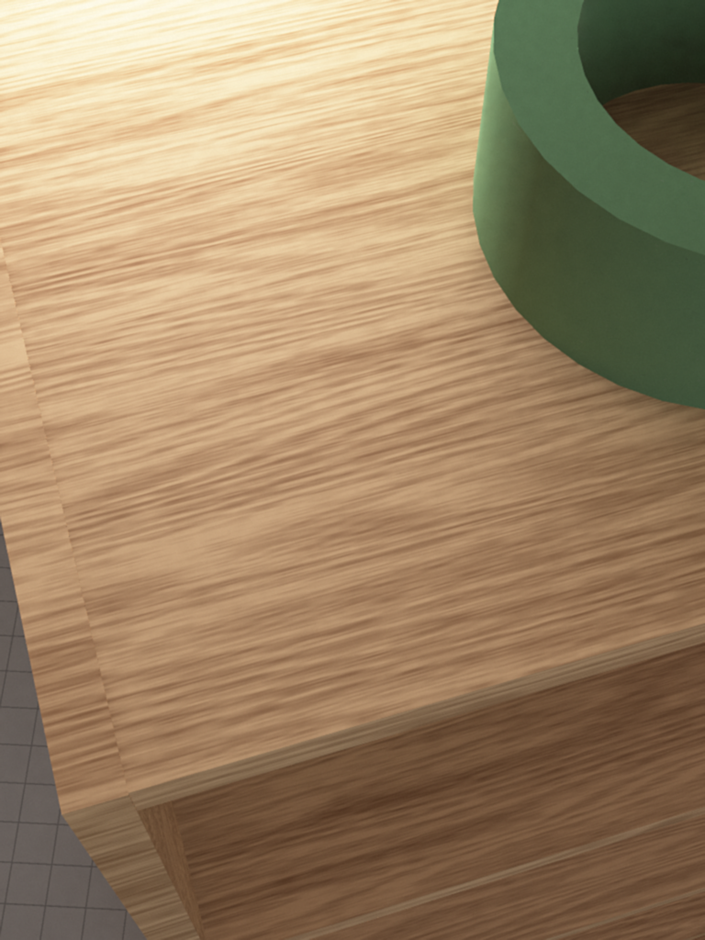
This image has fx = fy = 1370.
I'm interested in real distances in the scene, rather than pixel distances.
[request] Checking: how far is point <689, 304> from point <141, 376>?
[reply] About 113 mm.
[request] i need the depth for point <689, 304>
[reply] About 257 mm.
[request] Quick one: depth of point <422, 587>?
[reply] About 265 mm.
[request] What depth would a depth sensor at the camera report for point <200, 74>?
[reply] About 329 mm.
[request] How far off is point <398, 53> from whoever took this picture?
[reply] About 333 mm.
